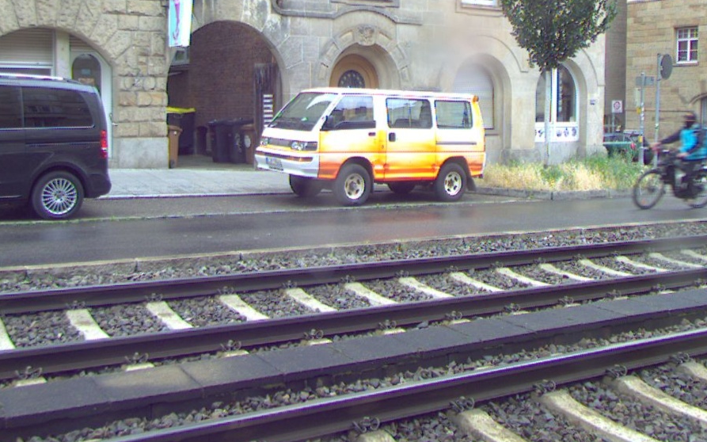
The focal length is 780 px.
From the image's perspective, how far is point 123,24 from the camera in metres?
15.3

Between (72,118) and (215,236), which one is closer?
(215,236)

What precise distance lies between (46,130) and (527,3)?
11.3 m

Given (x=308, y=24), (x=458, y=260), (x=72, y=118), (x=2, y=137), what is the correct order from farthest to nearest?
(x=308, y=24) → (x=72, y=118) → (x=2, y=137) → (x=458, y=260)

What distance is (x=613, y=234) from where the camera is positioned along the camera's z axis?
393 inches

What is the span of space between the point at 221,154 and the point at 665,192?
10.3 metres

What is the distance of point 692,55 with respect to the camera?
38.5 metres

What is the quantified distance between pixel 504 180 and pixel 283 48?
18.7 feet

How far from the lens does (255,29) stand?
677 inches

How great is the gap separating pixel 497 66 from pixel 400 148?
28.6ft

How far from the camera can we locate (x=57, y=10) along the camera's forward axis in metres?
14.5

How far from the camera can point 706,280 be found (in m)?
7.37

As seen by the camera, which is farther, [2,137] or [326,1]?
[326,1]

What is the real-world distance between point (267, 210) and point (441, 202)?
3840 millimetres

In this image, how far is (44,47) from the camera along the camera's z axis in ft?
49.0

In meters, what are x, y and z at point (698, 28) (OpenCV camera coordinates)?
(16.65, -8.98, 38.03)

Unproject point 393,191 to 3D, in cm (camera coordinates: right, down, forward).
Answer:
(71, -55, 1463)

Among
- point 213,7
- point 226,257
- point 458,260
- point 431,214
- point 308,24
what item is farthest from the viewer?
point 308,24

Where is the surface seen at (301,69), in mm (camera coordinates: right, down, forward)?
(-1223, -3375, 17776)

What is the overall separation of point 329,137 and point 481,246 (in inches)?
174

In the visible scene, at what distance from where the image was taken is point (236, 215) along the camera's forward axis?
11104 mm

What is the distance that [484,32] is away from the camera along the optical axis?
20825mm

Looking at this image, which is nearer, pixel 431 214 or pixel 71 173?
pixel 71 173
